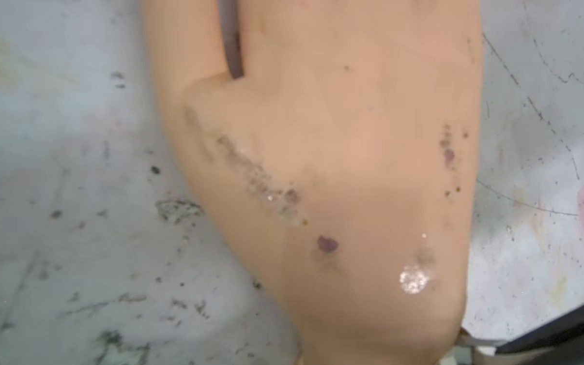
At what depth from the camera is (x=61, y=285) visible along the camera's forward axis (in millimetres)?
85

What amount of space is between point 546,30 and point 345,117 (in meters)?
0.181

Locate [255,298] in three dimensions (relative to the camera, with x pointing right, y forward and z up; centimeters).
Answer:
(-1.0, 10.1, -3.4)

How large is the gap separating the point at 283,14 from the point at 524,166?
15.4 cm

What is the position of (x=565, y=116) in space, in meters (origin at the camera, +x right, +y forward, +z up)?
(0.171, 0.179, 0.039)

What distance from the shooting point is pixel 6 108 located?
0.083 meters

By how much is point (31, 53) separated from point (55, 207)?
32 millimetres

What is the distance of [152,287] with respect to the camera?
92 millimetres

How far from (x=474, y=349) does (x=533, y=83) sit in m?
0.157

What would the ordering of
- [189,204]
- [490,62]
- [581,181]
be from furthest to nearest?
[581,181]
[490,62]
[189,204]

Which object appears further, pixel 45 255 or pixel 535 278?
pixel 535 278

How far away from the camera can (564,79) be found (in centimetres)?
17.9

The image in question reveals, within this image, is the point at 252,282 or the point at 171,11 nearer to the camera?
the point at 171,11

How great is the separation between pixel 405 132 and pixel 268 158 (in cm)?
3.2

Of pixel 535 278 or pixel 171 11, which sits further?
pixel 535 278

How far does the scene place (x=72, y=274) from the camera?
0.282 feet

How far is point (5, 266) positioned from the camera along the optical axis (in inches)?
3.22

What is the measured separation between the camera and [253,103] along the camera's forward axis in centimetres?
7.5

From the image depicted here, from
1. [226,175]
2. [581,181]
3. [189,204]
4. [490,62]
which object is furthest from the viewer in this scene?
[581,181]

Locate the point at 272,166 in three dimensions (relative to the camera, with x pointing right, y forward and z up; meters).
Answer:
(-0.003, 0.072, 0.003)

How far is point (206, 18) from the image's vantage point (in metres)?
0.081

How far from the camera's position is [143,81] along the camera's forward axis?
93mm

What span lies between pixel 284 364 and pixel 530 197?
15.5 cm
